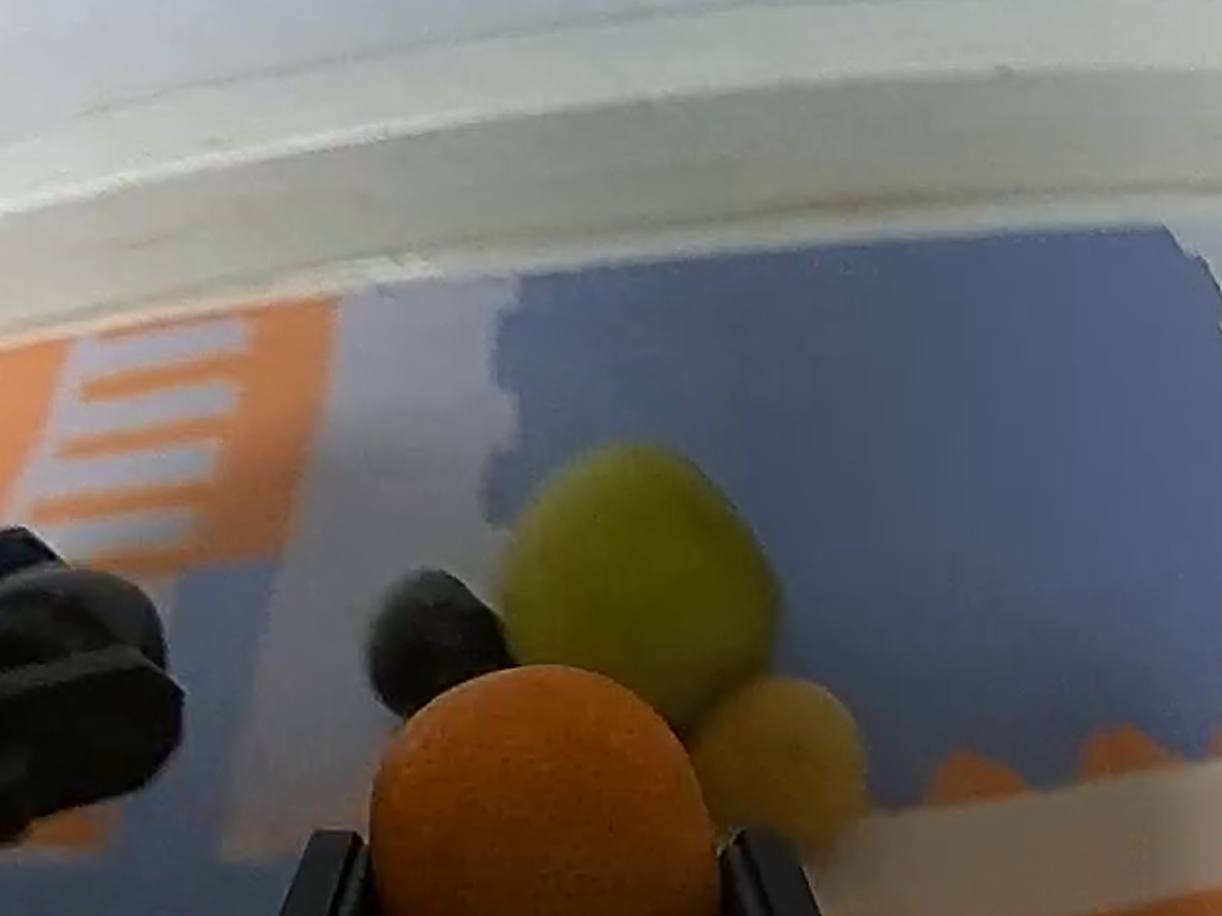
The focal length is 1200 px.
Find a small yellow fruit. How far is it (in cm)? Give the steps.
Pixel: (782, 751)
Edges: (698, 731), (868, 788)
Apparent size = sqrt((868 - 698)^2 + (788 - 731)^2) = 179 px
True size ≈ 2.9 cm
Depth = focal length * true size / apparent size = 1200 * 2.9 / 179 = 19.4 cm
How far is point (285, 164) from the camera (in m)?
0.337
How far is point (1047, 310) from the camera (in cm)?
28.9
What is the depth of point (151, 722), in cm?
14.3
